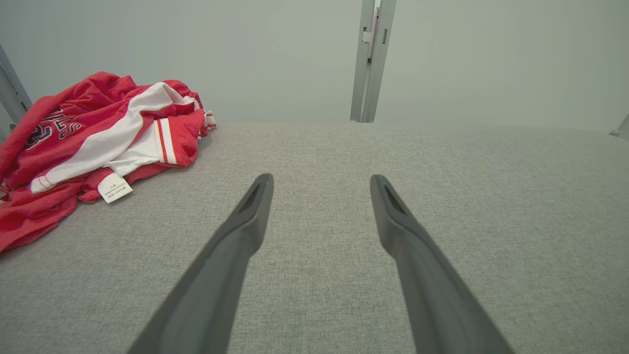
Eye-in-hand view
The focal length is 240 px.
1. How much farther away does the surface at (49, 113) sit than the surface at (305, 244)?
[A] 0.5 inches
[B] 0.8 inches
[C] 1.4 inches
[C]
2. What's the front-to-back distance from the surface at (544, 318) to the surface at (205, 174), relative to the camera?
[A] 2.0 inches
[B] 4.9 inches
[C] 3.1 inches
[B]
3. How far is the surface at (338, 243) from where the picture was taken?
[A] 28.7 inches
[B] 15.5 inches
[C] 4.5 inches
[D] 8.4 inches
[D]
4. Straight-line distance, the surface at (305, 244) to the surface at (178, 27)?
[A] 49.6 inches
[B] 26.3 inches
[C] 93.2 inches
[B]
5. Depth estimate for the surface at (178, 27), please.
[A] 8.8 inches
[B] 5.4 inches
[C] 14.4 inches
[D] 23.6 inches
[D]
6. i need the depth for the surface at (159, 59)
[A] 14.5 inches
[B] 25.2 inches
[B]
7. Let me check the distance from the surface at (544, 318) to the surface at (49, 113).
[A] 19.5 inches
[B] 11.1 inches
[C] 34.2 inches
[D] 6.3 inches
[A]
